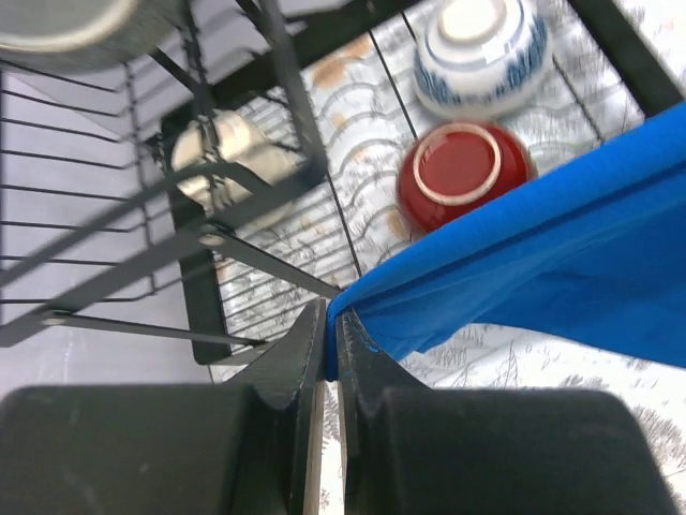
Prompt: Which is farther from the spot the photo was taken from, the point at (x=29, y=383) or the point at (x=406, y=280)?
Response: The point at (x=29, y=383).

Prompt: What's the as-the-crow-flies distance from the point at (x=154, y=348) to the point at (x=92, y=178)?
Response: 20 cm.

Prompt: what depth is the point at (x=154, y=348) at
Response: 42 cm.

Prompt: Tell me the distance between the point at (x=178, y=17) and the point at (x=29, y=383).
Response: 28 cm.

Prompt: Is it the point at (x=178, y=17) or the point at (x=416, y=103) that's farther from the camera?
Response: The point at (x=416, y=103).

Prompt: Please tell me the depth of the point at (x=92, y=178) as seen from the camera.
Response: 46 cm.

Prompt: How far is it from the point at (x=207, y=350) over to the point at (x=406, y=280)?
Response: 33 cm.

